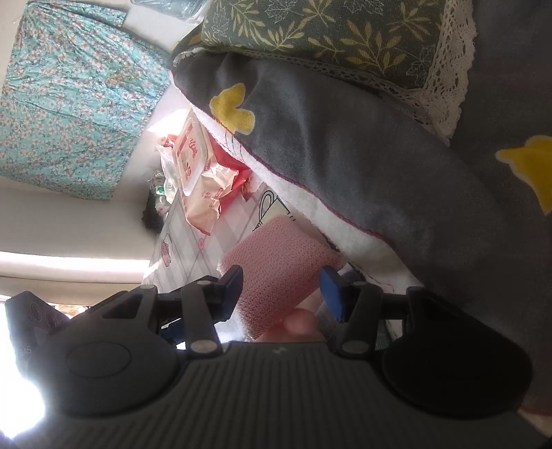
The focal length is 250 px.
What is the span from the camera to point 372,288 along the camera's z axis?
90 millimetres

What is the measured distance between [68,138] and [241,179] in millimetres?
1772

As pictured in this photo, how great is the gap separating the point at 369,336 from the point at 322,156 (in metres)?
0.096

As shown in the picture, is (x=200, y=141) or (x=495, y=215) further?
(x=200, y=141)

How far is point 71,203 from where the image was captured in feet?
5.009

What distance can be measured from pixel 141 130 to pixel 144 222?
732 millimetres

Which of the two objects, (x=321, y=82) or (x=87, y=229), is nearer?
(x=321, y=82)

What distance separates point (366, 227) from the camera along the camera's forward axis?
120mm

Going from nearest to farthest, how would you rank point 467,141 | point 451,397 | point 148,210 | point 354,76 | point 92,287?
1. point 451,397
2. point 467,141
3. point 354,76
4. point 92,287
5. point 148,210

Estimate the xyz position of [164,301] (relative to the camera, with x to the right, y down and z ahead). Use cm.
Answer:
(-4.1, 3.3, 8.1)

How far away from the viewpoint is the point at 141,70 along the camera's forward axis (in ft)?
4.210

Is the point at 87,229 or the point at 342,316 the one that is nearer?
the point at 342,316

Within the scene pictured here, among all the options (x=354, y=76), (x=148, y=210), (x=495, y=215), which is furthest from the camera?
(x=148, y=210)

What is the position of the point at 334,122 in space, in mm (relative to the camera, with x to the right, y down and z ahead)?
(29, -46, 129)

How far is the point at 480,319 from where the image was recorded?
71 millimetres

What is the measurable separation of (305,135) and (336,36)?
7.3 cm

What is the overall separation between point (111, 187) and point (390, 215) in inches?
82.10

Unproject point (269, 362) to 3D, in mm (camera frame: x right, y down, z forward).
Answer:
(-2, 35, 52)

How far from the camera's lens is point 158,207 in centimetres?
174.7

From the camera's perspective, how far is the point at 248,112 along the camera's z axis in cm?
17.6

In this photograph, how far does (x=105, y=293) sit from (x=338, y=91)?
2.023 metres

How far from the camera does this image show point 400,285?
11.1cm

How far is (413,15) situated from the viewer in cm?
10.9
